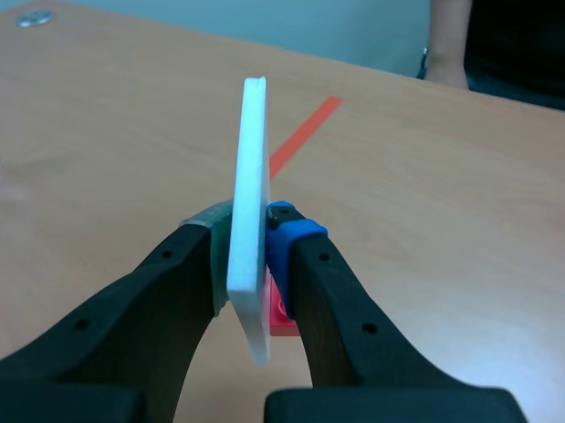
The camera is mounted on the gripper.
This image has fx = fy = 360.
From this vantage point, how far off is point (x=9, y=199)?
about 0.383 m

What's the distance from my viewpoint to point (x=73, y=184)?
about 0.389 m

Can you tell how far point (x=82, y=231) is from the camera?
about 0.343 m

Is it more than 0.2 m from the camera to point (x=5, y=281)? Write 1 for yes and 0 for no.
1

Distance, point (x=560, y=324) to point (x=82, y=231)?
about 0.404 m

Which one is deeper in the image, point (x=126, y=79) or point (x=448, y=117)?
point (x=126, y=79)

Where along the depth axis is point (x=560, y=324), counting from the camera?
about 0.244 m

